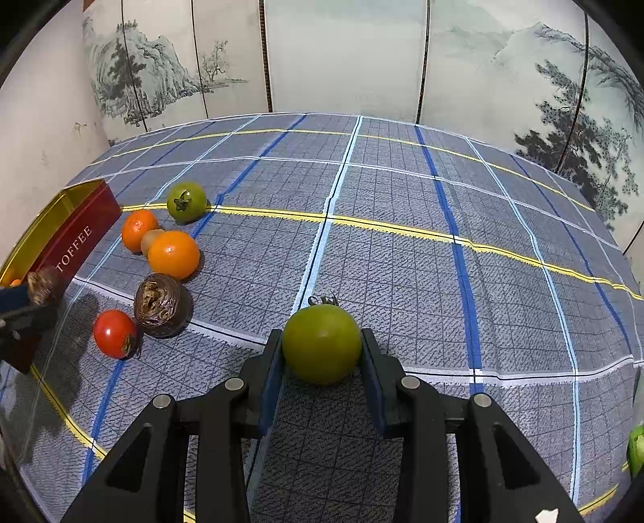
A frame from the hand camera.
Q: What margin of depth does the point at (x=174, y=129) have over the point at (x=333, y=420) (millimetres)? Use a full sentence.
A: The depth offset of the point at (x=174, y=129) relative to the point at (x=333, y=420) is 347 mm.
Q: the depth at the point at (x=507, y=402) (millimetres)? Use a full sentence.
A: Relative to the camera, the point at (x=507, y=402) sits at a depth of 94 mm.
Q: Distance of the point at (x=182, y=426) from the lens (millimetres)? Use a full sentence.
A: The distance from the camera to the point at (x=182, y=426) is 60 mm.
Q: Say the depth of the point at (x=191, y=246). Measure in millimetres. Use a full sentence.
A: In camera coordinates, the point at (x=191, y=246) has a depth of 146 mm.
